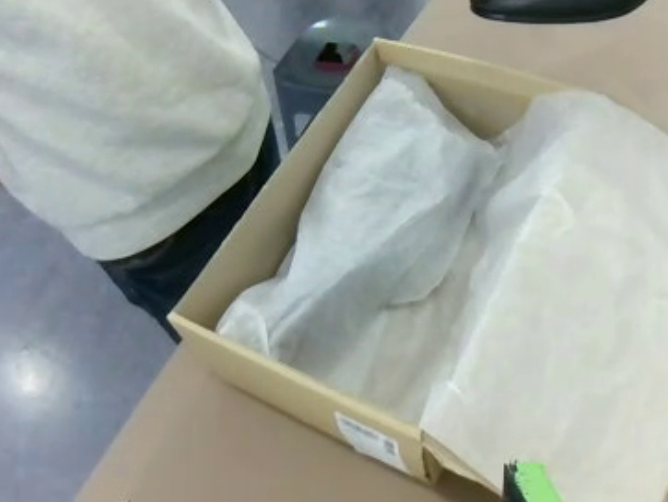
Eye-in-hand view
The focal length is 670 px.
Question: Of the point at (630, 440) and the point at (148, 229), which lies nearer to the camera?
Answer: The point at (630, 440).

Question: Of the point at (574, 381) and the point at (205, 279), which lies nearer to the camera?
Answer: The point at (574, 381).

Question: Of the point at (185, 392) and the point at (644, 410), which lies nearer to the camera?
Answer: The point at (644, 410).

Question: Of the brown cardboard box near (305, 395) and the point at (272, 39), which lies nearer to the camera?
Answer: The brown cardboard box near (305, 395).

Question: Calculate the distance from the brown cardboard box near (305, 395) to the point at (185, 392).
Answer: 169 millimetres.

